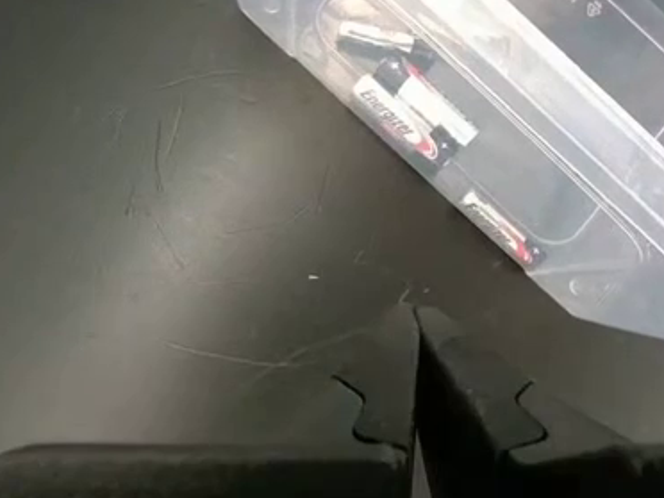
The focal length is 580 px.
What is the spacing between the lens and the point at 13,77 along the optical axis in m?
0.245

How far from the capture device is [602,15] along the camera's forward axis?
0.867 feet

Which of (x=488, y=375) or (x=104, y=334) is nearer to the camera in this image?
(x=488, y=375)

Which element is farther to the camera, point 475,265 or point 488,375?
point 475,265

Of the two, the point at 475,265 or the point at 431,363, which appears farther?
the point at 475,265

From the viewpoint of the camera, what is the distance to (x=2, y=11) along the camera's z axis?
247 mm

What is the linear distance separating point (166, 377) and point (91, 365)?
3.0 cm

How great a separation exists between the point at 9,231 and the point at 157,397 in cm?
9.1

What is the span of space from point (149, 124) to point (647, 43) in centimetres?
23.3

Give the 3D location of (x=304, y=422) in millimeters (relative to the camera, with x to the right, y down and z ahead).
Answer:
(-3, 19, 64)

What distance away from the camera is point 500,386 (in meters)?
0.073

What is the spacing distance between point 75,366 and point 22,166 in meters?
0.085

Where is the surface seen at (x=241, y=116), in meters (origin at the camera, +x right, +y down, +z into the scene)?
(-0.039, -0.057, 0.251)

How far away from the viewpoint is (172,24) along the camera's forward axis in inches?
9.90

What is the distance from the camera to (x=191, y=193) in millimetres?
247

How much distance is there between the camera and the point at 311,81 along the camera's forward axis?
0.254m

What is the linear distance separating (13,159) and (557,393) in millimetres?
252

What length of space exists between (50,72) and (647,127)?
0.268 m

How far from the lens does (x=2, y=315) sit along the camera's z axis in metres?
0.238

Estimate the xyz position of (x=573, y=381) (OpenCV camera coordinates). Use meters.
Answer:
(0.108, 0.058, 0.252)

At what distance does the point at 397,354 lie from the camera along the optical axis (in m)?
0.082
